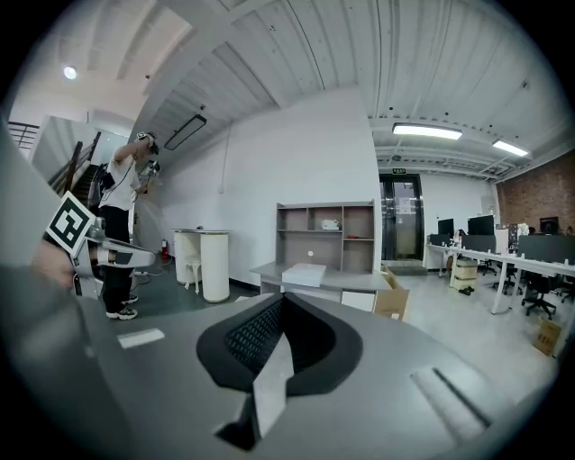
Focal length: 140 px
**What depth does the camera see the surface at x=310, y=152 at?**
From where the picture was taken, the surface at x=310, y=152 is about 130.5 centimeters away.

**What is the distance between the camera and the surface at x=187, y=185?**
The surface at x=187, y=185 sits 235.5 centimeters from the camera.

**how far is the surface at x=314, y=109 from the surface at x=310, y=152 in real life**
The surface at x=314, y=109 lies at a distance from the surface at x=310, y=152 of about 62.1 centimeters.

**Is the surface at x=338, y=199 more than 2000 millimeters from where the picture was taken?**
No.

